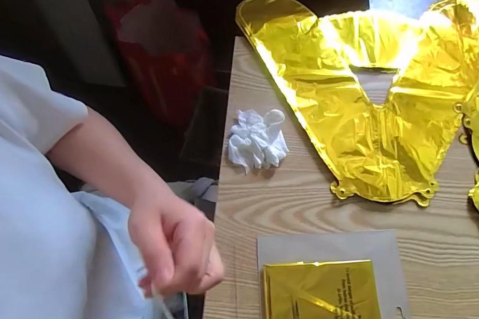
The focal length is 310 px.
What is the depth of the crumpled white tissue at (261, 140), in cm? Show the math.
Edges: (248, 110), (248, 172)
Real span ≈ 7.9 cm
Apparent span = 172 − 110 = 62 px
Distance = focal length × real span ÷ apparent span = 310 × 7.9 ÷ 62 = 39.5 cm
